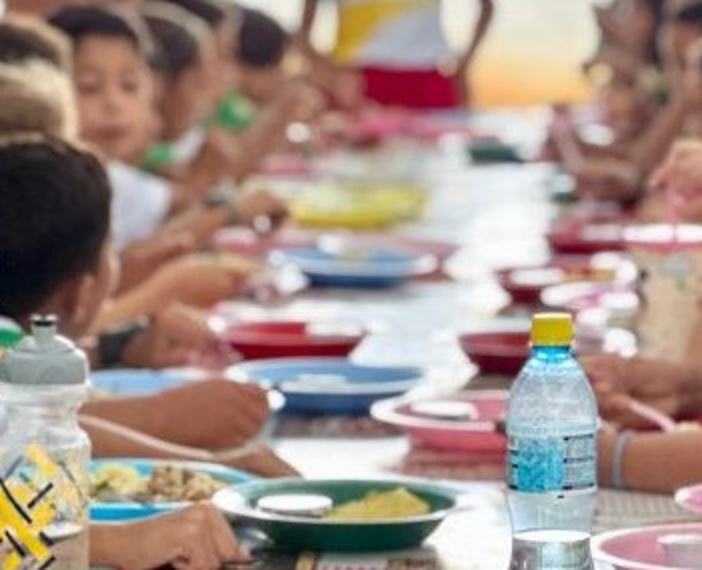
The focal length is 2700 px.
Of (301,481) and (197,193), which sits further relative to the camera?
(197,193)

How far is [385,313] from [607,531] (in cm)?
149

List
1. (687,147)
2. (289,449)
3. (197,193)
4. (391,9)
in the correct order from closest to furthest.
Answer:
(289,449) → (687,147) → (197,193) → (391,9)

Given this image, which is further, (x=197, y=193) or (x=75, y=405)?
(x=197, y=193)

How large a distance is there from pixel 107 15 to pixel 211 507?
8.16ft

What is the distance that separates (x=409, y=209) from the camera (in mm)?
5049

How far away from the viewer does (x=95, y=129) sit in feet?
15.3

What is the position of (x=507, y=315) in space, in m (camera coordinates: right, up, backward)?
(0.22, -0.04, -3.80)

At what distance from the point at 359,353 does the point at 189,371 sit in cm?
26

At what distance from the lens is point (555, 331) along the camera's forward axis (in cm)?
213

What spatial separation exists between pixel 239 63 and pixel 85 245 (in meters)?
4.10

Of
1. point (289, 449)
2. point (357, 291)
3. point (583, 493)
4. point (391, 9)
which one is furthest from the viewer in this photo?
point (391, 9)

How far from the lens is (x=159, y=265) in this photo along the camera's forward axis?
4189mm

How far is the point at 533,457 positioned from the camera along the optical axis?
2.12 metres

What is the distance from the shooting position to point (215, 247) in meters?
4.51

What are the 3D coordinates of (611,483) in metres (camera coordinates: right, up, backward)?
(0.25, -0.19, -2.62)

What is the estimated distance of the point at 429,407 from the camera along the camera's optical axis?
2866 millimetres

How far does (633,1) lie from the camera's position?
726cm

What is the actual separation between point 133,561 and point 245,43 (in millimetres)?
4888

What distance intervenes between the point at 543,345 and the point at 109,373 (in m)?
1.17

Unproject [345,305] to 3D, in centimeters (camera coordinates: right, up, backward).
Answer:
(-1, -3, -391)

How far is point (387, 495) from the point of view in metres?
2.37

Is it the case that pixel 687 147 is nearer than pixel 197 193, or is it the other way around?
pixel 687 147
